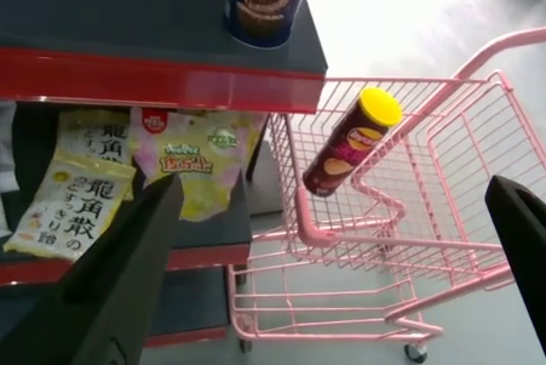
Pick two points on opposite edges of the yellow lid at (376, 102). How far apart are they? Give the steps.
Physical size ≈ 6.5 cm
Edges: (363, 89), (396, 122)
Size in pixels = √((396 - 363)² + (122 - 89)²) = 47 px
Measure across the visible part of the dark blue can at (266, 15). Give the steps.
Physical size ≈ 6.2 cm
Edges: (224, 15), (296, 15)
Size in pixels = 296 - 224 = 72 px
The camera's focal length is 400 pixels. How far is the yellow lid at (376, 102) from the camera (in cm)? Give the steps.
Depth = focal length × physical size / size in pixels = 400 × 6.5 / 47 = 55.3 cm
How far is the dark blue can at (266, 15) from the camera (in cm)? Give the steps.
Depth = focal length × physical size / size in pixels = 400 × 6.2 / 72 = 34.4 cm
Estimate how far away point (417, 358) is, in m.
1.207
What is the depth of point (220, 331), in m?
1.034
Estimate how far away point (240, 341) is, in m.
1.108
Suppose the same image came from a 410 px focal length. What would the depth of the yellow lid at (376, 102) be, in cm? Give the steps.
Depth = focal length × physical size / size in pixels = 410 × 6.5 / 47 = 56.7 cm
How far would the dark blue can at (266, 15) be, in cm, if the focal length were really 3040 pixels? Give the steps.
Depth = focal length × physical size / size in pixels = 3040 × 6.2 / 72 = 261.8 cm
